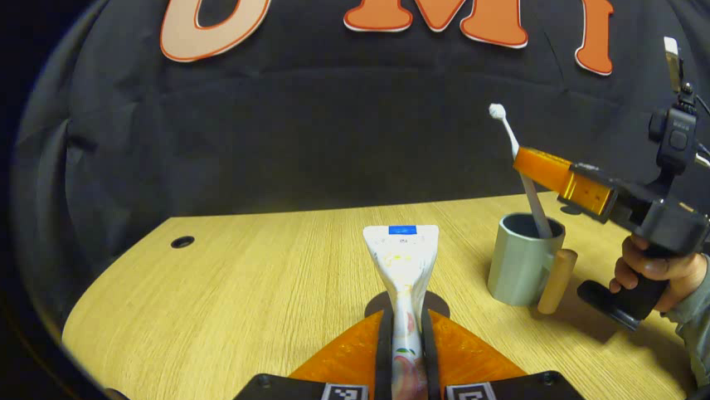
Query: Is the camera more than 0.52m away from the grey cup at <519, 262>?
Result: no
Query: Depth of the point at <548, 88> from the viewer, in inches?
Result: about 18.8in
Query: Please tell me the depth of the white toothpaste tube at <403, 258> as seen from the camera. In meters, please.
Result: about 0.147m
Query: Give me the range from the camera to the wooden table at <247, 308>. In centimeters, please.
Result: about 32.3cm
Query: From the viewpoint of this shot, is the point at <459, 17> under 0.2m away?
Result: no
